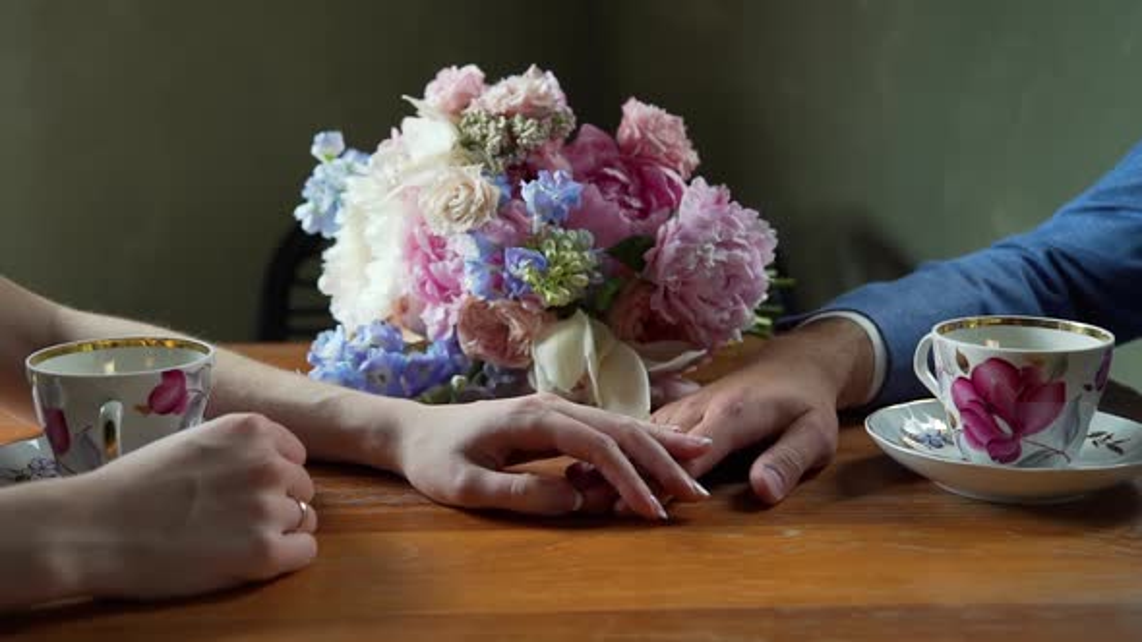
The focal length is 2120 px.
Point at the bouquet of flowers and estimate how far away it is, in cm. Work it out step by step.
Pixel: (527, 252)
Edges: (302, 225), (767, 263)
Size in pixels = √((767 − 302)² + (263 − 225)²) = 467 px
Real size ≈ 27.3 cm
Distance from the camera = focal length × real size ÷ size in pixels = 2120 × 27.3 ÷ 467 = 123.9 cm
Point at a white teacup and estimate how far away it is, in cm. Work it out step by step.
Pixel: (1017, 385)
Edges: (916, 372), (1100, 397)
Size in pixels = √((1100 − 916)² + (397 − 372)²) = 186 px
Real size ≈ 9.6 cm
Distance from the camera = focal length × real size ÷ size in pixels = 2120 × 9.6 ÷ 186 = 109.4 cm
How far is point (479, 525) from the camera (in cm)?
108.6
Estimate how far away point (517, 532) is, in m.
1.074
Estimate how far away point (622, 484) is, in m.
1.082
